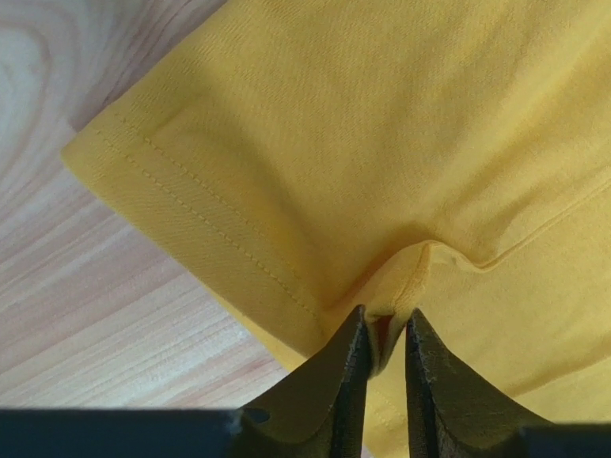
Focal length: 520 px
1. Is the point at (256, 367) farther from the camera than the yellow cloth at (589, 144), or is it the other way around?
the point at (256, 367)
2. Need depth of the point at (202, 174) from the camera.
~16.4 cm
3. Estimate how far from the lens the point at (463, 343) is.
~19.9 cm
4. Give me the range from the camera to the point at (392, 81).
~15.2 cm
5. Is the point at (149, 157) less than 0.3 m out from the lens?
yes
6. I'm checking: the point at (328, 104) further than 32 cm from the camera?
no
